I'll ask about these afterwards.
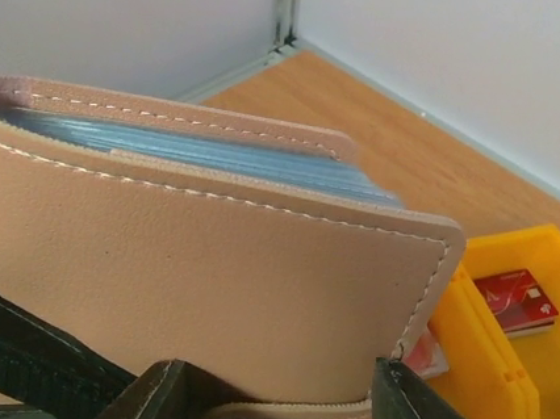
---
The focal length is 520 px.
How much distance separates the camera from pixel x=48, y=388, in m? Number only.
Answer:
0.087
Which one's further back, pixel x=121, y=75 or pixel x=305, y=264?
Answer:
pixel x=121, y=75
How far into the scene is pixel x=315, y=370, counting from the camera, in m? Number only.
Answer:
0.093
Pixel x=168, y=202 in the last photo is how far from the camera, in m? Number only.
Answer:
0.076
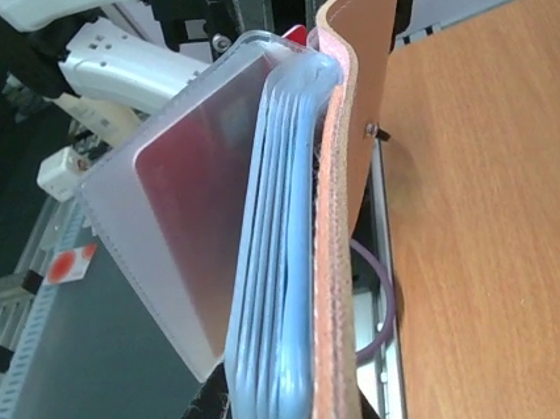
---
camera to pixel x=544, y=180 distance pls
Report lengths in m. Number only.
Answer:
0.431
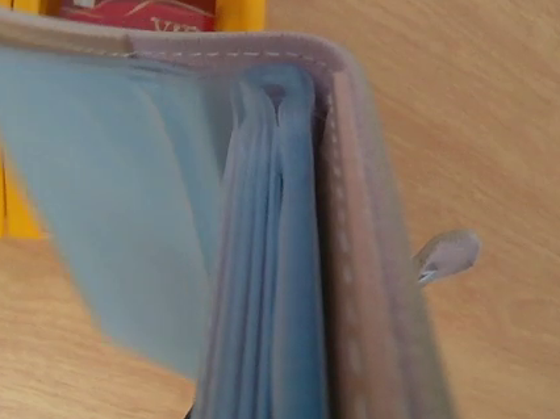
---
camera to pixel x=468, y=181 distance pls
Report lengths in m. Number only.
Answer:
0.415
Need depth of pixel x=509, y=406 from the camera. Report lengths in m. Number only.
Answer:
0.411
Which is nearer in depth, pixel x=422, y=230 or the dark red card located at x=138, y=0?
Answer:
dark red card located at x=138, y=0
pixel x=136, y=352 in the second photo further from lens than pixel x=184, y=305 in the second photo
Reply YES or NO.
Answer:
YES
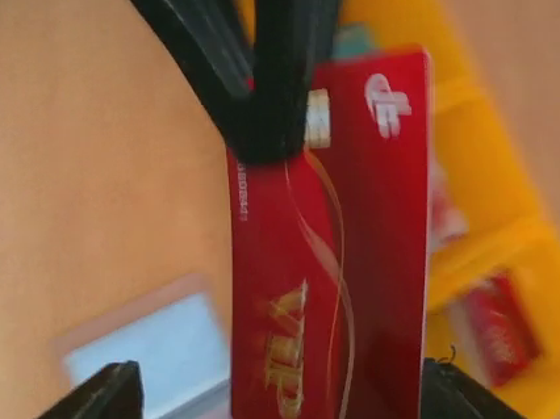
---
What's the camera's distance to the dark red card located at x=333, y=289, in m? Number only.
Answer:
0.110
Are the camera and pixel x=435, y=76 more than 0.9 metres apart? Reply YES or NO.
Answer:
NO
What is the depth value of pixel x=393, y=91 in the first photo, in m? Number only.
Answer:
0.733
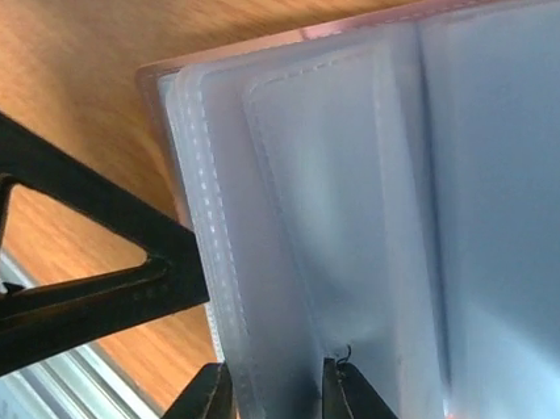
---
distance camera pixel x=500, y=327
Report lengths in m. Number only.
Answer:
0.116
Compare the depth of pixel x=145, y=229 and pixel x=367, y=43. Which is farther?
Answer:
pixel x=145, y=229
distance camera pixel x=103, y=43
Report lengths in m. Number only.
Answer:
0.172
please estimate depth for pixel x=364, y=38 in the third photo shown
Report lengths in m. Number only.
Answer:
0.388
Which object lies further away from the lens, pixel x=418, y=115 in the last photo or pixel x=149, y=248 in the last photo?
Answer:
pixel x=149, y=248 in the last photo
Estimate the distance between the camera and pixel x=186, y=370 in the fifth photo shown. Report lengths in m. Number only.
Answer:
0.200
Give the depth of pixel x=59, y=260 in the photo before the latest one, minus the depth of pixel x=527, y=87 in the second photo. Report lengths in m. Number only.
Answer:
-0.172
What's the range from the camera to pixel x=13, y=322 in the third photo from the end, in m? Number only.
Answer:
0.283
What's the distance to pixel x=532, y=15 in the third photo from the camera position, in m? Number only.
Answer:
0.461
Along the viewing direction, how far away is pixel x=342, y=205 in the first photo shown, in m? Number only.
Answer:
0.078
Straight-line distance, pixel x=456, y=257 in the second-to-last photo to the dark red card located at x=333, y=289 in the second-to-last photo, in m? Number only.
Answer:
0.282
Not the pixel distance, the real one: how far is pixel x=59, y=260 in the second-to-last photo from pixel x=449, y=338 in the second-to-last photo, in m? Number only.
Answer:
0.300
